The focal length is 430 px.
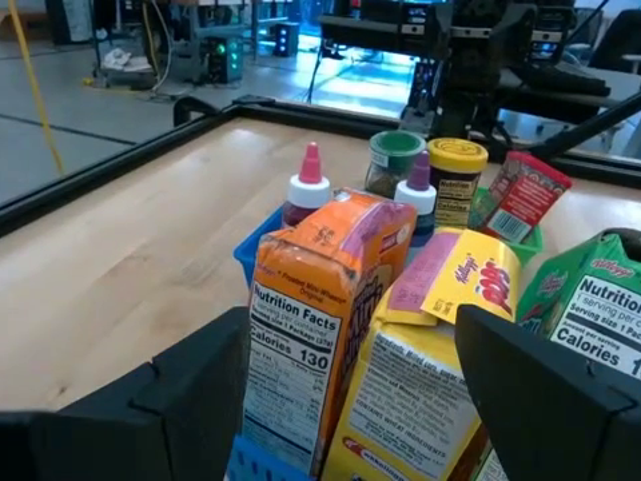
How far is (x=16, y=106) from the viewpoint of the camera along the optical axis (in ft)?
11.147

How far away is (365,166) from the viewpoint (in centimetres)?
60.5

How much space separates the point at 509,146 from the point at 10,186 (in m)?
2.495

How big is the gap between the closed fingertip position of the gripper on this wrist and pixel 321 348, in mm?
40

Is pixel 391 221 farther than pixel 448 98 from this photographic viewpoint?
No

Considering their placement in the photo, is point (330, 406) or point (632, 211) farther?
point (632, 211)

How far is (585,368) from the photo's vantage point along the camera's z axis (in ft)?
0.235

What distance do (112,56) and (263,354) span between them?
5088mm

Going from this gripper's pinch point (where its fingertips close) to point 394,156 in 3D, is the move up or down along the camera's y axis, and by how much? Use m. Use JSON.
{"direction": "up", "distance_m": 0.081}

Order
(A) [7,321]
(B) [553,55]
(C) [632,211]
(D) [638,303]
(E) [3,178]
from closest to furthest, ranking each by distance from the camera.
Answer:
(D) [638,303]
(A) [7,321]
(B) [553,55]
(C) [632,211]
(E) [3,178]

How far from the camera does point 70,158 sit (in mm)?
2623

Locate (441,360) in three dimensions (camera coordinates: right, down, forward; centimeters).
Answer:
(3.5, 3.5, 12.7)

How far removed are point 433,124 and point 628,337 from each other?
0.630m

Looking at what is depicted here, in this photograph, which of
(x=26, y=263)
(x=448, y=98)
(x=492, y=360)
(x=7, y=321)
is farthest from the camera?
(x=448, y=98)

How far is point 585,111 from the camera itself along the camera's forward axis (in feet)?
2.946

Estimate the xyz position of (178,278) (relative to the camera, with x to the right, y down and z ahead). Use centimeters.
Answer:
(-11.4, 3.0, 34.2)

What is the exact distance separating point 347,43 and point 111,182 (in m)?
0.884

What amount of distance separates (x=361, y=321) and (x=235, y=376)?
0.072 m

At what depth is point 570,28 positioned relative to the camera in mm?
447

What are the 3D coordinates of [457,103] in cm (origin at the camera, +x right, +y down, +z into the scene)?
(21.1, -21.1, 67.2)

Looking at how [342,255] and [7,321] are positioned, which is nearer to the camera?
[342,255]

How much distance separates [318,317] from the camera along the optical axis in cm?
14.1

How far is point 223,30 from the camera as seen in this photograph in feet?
15.337

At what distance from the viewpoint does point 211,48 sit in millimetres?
4693

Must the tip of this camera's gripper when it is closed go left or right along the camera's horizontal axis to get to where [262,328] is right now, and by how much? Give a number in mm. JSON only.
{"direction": "left", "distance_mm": 28}

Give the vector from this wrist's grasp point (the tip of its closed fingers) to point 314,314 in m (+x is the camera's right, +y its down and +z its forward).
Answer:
(-0.010, 0.004, 0.032)

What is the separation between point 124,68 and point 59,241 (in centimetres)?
461.7
